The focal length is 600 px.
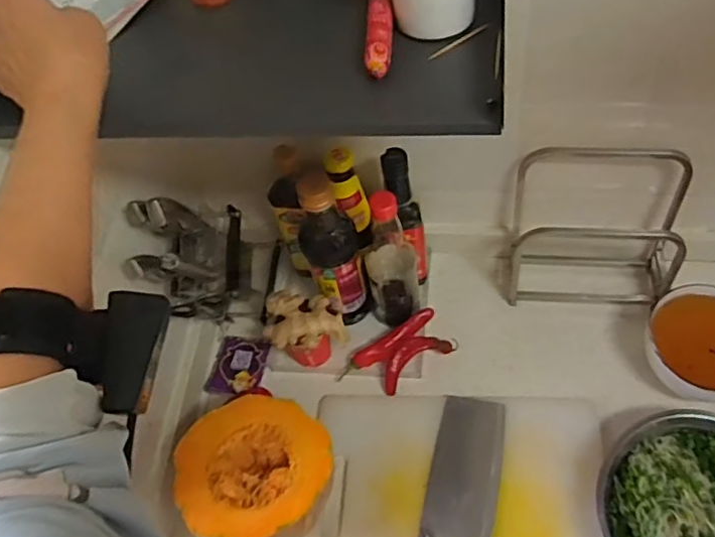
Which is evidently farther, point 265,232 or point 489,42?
point 265,232

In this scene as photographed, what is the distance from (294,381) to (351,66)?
499 millimetres

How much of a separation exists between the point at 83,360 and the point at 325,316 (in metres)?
0.45

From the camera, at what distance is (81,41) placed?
0.41 meters

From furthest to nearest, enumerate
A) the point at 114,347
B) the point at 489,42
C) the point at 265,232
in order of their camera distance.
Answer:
the point at 265,232 > the point at 489,42 > the point at 114,347

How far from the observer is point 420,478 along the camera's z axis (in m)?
0.74

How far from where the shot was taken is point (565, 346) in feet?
2.74

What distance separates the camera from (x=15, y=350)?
32.1 centimetres

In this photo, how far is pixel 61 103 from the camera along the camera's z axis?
0.39 metres

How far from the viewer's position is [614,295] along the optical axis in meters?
0.89

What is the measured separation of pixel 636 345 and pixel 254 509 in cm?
56.2

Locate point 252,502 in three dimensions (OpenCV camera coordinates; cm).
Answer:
(-11.3, 25.4, 65.4)

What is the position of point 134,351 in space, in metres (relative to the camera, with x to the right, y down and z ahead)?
(-0.128, 0.048, 0.360)

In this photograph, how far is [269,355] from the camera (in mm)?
882

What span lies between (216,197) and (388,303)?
29.5 centimetres

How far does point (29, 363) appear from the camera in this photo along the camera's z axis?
12.73 inches

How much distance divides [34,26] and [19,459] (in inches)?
10.35

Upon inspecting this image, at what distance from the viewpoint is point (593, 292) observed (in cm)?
89.9

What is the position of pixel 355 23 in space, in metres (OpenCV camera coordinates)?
(0.001, -0.201, 0.509)

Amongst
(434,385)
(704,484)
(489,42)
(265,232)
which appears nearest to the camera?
(489,42)

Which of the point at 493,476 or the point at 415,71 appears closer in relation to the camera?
the point at 415,71

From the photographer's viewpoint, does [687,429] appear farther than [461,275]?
No

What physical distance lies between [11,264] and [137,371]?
0.09 m
